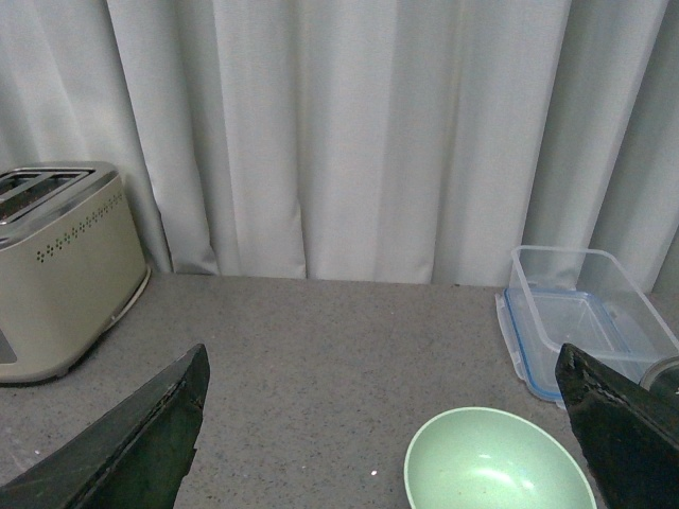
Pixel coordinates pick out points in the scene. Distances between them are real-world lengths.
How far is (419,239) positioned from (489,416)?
0.290 metres

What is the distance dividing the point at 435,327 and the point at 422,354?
2.26 inches

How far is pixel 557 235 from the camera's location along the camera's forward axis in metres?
0.607

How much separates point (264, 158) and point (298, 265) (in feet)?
0.565

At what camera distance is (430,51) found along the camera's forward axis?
1.573 feet

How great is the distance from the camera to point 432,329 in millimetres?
543

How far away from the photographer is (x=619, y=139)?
514 millimetres

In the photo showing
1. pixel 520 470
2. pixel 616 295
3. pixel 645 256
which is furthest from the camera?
pixel 645 256

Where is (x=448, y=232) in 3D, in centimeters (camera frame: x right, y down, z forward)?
(15.7, -4.0, 61.2)

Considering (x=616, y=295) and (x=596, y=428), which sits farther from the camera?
(x=616, y=295)

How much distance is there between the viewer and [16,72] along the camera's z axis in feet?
1.740

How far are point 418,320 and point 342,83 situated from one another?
0.313 m

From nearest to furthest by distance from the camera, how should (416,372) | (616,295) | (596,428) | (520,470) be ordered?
(596,428) < (520,470) < (416,372) < (616,295)

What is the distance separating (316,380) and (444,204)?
297mm

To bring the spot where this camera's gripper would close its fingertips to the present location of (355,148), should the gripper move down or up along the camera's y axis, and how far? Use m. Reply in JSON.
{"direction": "up", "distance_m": 0.165}

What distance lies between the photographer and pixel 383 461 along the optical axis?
1.261 ft

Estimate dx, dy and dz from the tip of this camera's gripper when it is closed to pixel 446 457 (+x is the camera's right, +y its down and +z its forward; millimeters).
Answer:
(84, 148, 263)

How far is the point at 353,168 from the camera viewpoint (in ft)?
1.816

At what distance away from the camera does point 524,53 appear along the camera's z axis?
0.474 m

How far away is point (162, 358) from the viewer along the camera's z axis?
502 millimetres

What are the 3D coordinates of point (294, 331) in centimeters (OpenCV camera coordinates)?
(-5.8, 9.1, 54.3)

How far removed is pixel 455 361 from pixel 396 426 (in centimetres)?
12.1

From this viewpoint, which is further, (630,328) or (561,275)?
(561,275)

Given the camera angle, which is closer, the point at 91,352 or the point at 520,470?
the point at 520,470

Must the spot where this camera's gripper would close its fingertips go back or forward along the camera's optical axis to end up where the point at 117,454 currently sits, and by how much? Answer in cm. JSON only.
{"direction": "back", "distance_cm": 3.4}

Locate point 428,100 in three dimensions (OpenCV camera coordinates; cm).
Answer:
(10.6, -19.3, 50.6)

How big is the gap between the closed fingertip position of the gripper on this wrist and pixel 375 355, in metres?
0.414
